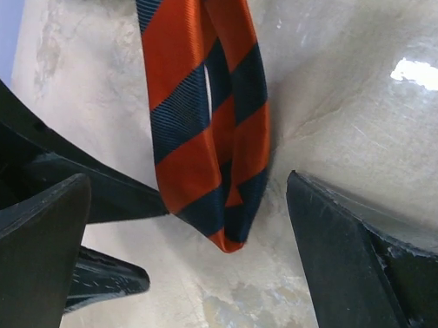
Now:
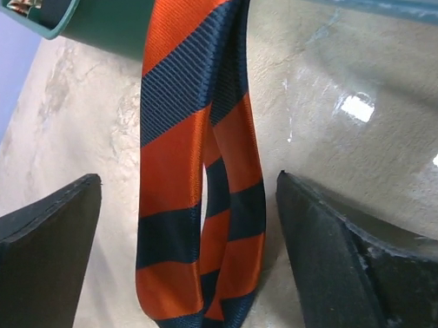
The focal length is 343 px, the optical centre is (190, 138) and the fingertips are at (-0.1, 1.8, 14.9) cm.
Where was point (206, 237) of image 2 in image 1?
[216, 130]
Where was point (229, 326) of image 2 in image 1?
[249, 207]
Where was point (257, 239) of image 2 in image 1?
[262, 111]
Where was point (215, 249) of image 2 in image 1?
[226, 141]
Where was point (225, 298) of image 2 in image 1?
[241, 183]
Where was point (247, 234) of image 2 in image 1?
[252, 110]
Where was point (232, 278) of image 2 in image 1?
[244, 159]
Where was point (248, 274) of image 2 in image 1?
[259, 152]
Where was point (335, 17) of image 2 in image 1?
out of view
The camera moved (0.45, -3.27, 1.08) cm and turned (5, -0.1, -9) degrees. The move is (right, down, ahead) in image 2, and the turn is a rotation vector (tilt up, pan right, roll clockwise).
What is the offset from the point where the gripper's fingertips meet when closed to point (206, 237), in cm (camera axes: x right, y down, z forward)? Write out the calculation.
Match in image 1: (216, 130)
Lens distortion: small
With the camera's turn undone = (216, 130) rotated by (-5, 0.1, 9) degrees = (215, 164)
Parallax in y = 164 - 237 = -73 px
Pixels from centre = 164 - 138 = 26 px
Depth = (focal length * move down - pixels from centre * move ahead) / parallax = (343 * (-3.27) - 26 * 1.08) / (-73) = (-1121.61 - 28.08) / (-73) = -1149.69 / (-73) = 15.7 cm
Right of the camera = (x - centre x) * depth / focal length = (206 - 190) * 15.7 / 343 = 0.7 cm
Down from the camera = (y - centre y) * depth / focal length = (237 - 138) * 15.7 / 343 = 4.5 cm
Offset = (right, down, depth) - fingertips = (0.7, 4.5, 15.7) - (-0.1, 1.8, 14.9) = (0.8, 2.7, 0.8) cm
Is that point where the fingertips would close? no
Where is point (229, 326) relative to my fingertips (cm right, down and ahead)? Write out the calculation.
Match in image 1: (249, 207)
Lens distortion: small
With the camera's turn undone = (249, 207) rotated by (-5, 0.1, 9) degrees = (237, 247)
Parallax in y = 247 - 326 = -79 px
Pixels from centre = 247 - 138 = 109 px
Depth = (focal length * move down - pixels from centre * move ahead) / parallax = (343 * (-3.27) - 109 * 1.08) / (-79) = (-1121.61 - 117.72) / (-79) = -1239.33 / (-79) = 15.7 cm
Right of the camera = (x - centre x) * depth / focal length = (229 - 190) * 15.7 / 343 = 1.8 cm
Down from the camera = (y - centre y) * depth / focal length = (326 - 138) * 15.7 / 343 = 8.6 cm
Offset = (right, down, depth) - fingertips = (1.8, 8.6, 15.7) - (-0.1, 1.8, 14.9) = (1.9, 6.8, 0.8) cm
Is that point where the fingertips would close? no
